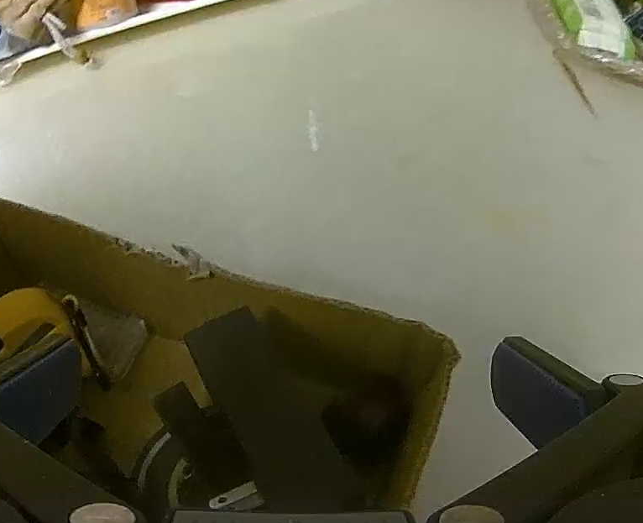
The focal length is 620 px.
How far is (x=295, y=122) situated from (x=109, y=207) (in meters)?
0.136

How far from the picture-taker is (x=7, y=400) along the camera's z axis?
0.303 feet

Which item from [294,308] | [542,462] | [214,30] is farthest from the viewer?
[214,30]

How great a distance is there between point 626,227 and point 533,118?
10.5cm

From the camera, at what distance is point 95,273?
0.285 metres

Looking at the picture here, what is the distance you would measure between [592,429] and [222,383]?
0.523 ft

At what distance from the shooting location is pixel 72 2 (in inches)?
16.94

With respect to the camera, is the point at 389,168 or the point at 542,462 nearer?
the point at 542,462

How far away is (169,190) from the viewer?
0.378 meters

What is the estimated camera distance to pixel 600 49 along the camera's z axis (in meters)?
0.438

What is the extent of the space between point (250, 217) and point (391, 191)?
86mm

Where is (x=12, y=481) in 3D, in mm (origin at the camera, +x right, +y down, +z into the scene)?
(-34, 26, 62)

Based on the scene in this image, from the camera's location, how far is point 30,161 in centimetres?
39.4

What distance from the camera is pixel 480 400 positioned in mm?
298

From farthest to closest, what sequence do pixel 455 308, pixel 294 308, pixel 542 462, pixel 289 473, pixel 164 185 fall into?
pixel 164 185
pixel 455 308
pixel 294 308
pixel 289 473
pixel 542 462

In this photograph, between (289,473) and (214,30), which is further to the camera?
(214,30)

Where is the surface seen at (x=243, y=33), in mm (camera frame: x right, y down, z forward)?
(-61, -181, 476)

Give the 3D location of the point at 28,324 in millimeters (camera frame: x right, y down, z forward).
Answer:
(-129, 30, 257)

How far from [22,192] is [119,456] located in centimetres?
19.9

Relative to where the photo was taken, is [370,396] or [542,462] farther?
[370,396]

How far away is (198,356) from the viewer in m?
0.225

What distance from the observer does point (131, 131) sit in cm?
41.0

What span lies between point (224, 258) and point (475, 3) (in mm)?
331
